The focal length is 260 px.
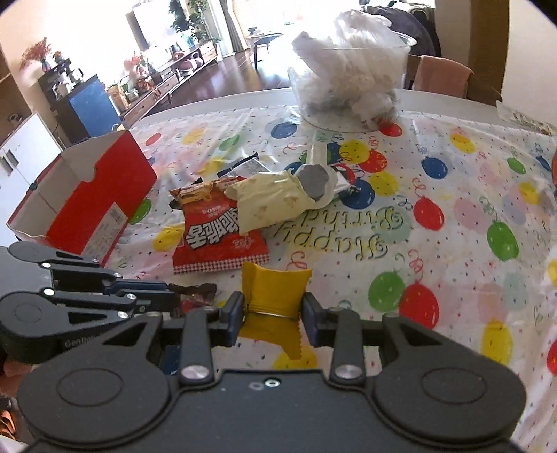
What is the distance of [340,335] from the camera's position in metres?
0.076

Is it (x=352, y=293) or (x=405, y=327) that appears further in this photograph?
(x=352, y=293)

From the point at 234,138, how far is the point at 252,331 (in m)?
0.373

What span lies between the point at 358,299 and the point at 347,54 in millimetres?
302

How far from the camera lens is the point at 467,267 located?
0.684 feet

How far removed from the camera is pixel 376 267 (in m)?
0.236

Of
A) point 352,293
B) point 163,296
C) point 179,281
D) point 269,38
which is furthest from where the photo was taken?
point 269,38

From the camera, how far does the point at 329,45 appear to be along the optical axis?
0.265 m

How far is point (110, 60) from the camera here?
2.003m

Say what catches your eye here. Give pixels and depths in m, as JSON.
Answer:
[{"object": "glossy plastic cloth", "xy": [435, 167], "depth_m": 0.296}]

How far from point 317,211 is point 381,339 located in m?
0.220

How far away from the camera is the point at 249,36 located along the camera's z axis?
104.74 inches

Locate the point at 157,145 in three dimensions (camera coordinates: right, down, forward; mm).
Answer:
(-250, -200, 499)

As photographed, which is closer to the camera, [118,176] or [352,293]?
[352,293]

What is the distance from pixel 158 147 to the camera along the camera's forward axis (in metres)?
0.490

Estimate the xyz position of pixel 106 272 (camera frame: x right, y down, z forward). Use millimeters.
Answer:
(-136, 29, 178)

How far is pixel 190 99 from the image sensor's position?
9.098 ft

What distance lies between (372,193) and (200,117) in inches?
16.91
